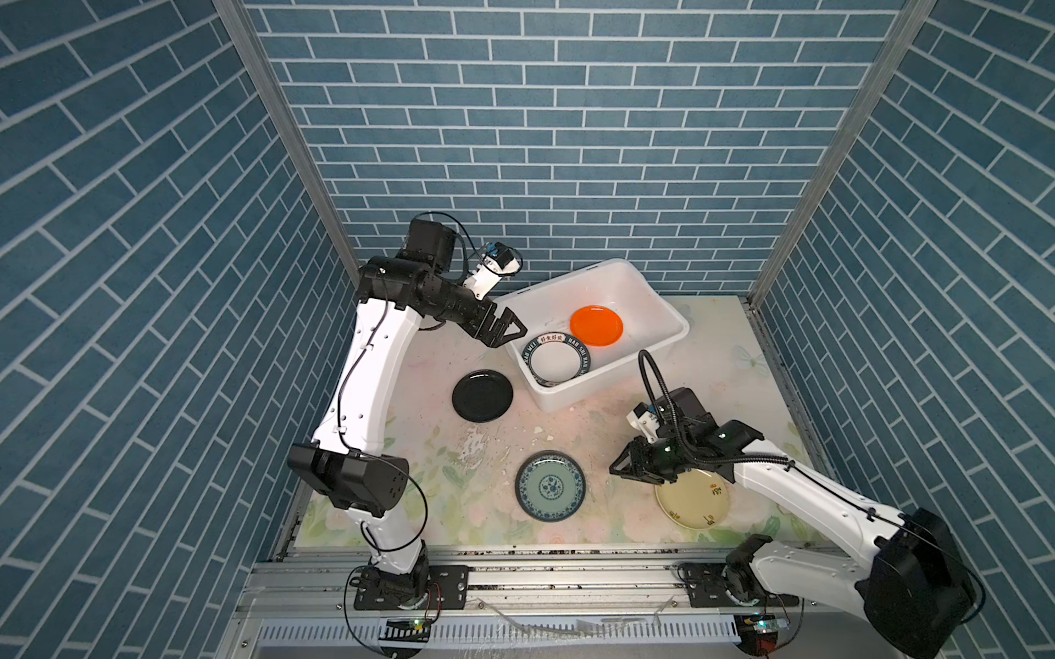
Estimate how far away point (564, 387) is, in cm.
86.3
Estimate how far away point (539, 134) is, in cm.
89.1
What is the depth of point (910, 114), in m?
0.750
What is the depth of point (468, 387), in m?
1.018
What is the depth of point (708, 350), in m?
1.132
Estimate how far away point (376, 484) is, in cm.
45.6
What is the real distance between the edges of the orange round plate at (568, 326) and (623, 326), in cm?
15.4
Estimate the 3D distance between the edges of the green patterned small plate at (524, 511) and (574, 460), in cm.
15.0
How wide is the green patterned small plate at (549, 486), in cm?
14.8
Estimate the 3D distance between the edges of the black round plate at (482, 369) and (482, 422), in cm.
12.9
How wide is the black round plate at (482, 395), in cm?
15.2
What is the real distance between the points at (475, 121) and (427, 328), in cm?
51.8
